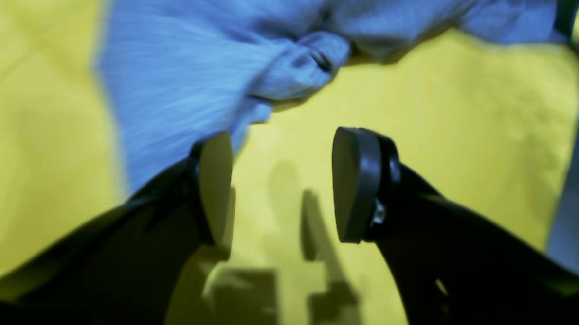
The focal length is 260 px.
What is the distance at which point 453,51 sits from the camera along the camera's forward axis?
10.20 inches

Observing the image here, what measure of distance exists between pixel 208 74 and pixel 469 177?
218mm

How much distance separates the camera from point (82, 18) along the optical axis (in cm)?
18.0

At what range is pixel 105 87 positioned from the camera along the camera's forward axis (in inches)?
6.62

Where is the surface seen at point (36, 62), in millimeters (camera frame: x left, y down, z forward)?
(159, -63, 164)

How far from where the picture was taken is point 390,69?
23.7cm

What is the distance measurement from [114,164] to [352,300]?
16.4 centimetres

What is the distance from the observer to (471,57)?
26.2 cm

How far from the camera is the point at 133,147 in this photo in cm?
15.9

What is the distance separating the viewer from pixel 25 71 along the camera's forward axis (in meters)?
0.160

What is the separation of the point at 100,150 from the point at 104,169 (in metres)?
0.013

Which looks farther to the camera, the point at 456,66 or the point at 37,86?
the point at 456,66

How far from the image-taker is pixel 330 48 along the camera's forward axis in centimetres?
20.9

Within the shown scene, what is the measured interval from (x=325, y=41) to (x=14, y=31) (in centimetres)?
21.1

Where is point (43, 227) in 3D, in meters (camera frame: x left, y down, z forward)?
(0.132, 0.035, 0.138)

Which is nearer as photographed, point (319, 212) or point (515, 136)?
point (319, 212)

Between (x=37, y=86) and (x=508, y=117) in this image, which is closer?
(x=37, y=86)
